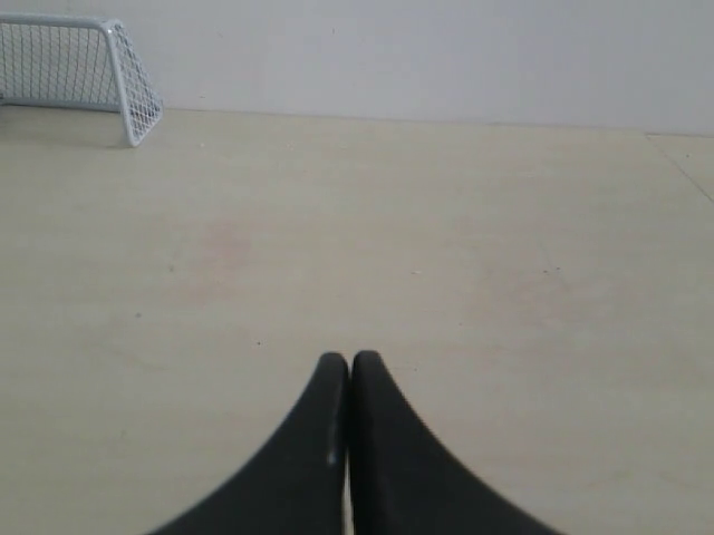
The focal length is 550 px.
Which is nearer in depth, the spot at (437, 333) or the goal at pixel (77, 68)?
=> The spot at (437, 333)
Range to the spot at (497, 418)?
=> 33.0 centimeters
Give the depth of the spot at (87, 95) relative to the camera.
=> 63.7 centimeters
Need to know the nearer one: the spot at (437, 310) or the spot at (251, 108).
=> The spot at (437, 310)
What's the range from the camera to the spot at (22, 284)?
=> 40.6 centimeters
Can you measure the goal at pixel (77, 68) to the spot at (437, 310)?
=> 49.2 centimeters
Please tell me the depth of the spot at (216, 265) as seen from the camera.
=> 43.6 centimeters
